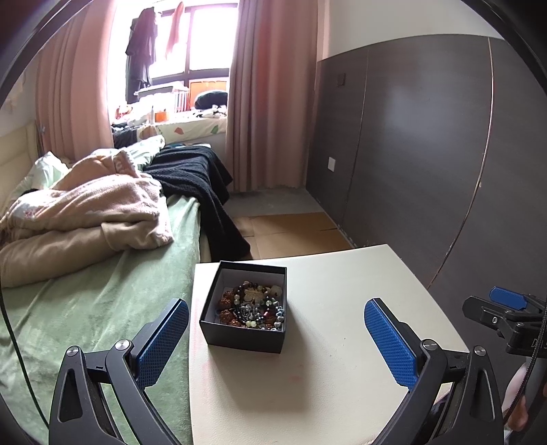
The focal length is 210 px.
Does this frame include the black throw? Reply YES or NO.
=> YES
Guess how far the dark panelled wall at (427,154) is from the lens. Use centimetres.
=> 60.3
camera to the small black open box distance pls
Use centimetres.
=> 28.7
